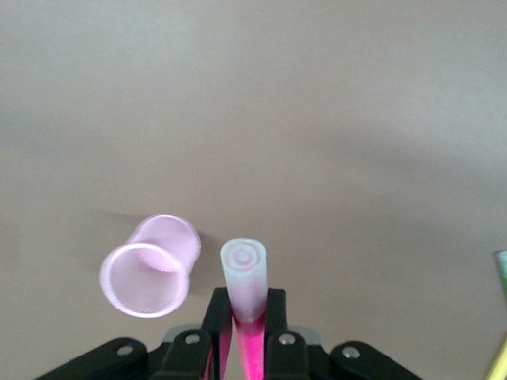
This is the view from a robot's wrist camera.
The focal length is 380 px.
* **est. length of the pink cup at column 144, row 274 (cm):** 12.9
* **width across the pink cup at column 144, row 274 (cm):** 8.8
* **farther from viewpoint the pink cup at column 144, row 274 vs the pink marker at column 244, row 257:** pink cup
